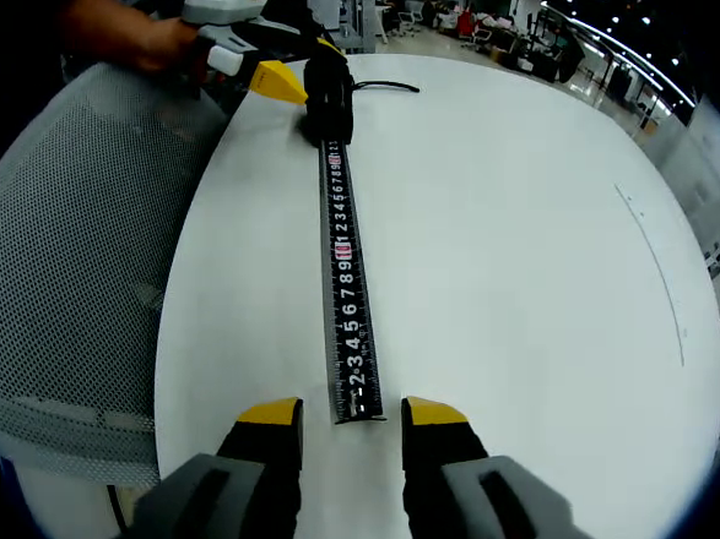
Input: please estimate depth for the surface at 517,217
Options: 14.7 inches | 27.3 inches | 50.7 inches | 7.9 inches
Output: 7.9 inches
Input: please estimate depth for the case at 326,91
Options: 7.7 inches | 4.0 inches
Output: 7.7 inches
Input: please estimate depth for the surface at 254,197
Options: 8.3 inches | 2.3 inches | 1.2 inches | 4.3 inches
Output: 8.3 inches
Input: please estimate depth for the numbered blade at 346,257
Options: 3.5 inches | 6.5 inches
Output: 6.5 inches
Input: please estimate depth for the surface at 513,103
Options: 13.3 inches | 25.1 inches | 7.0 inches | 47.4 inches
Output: 13.3 inches
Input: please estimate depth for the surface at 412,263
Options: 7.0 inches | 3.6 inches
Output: 7.0 inches
